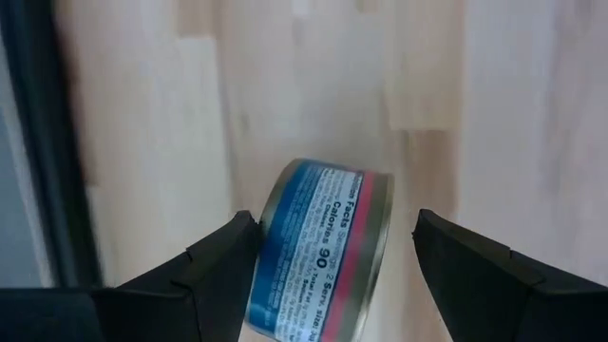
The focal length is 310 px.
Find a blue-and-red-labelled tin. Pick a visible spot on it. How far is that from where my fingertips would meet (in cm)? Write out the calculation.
Where the fingertips would meet: pixel (335, 227), depth ≈ 11.0 cm
Blue-and-red-labelled tin: pixel (326, 214), depth ≈ 10.0 cm
Forward = object depth - fingertip depth = 10.0 - 11.0 = -1.0 cm
Right of the fingertips ≈ -0.4 cm
Down from the fingertips ≈ -0.6 cm
Total distance = sqrt(forward^2 + right^2 + down^2) = sqrt((-1.0)^2 + (-0.4)^2 + (-0.6)^2) = 1.2 cm
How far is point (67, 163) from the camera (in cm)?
18.3
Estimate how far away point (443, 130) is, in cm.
16.5
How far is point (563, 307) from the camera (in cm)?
5.0
